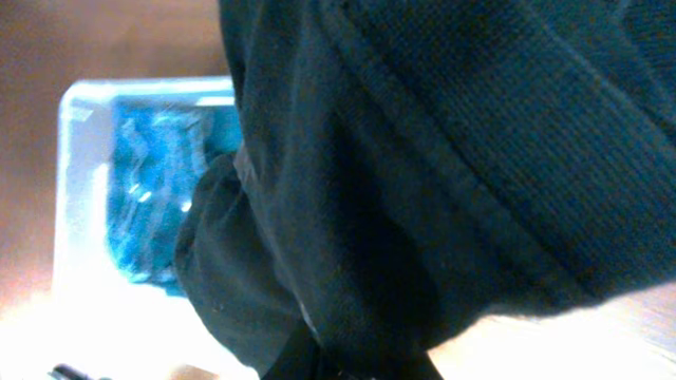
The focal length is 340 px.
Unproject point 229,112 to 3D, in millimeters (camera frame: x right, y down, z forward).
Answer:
(-110, -80, 358)

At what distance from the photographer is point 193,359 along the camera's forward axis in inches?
19.84

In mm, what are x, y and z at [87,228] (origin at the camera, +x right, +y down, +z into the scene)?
(-314, 51, 431)

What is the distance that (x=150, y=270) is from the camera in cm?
39.6

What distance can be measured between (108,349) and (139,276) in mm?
287

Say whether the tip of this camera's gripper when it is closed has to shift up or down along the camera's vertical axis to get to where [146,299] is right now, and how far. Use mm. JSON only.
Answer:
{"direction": "down", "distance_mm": 141}

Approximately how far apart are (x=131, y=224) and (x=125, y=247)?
2.8 centimetres

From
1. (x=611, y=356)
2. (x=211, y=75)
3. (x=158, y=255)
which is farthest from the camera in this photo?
(x=211, y=75)

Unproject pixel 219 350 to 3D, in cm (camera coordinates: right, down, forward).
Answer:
(-16.5, 23.2, 48.6)

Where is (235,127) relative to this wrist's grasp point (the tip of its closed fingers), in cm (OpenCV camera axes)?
(-10.4, -9.9, 26.4)

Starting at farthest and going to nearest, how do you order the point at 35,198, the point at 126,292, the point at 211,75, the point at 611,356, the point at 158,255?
the point at 35,198, the point at 126,292, the point at 211,75, the point at 158,255, the point at 611,356

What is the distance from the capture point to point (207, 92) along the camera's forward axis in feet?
1.093

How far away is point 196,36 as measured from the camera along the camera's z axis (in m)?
0.502

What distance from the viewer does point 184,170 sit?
382 mm

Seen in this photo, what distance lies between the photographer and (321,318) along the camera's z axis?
75 millimetres

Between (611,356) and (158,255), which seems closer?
(611,356)

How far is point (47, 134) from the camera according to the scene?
0.634 metres

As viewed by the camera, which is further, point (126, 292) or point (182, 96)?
point (126, 292)

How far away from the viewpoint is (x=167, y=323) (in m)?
0.523

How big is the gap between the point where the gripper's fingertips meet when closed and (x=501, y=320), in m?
0.329

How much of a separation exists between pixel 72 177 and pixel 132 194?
3.04 inches

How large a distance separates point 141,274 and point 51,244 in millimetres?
378

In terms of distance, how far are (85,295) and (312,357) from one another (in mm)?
515

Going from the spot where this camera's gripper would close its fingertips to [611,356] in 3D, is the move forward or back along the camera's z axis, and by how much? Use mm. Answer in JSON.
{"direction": "forward", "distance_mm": 225}

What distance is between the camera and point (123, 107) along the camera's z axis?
1.298 feet

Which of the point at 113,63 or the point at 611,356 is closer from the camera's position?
the point at 611,356

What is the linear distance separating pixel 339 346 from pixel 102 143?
0.482 m
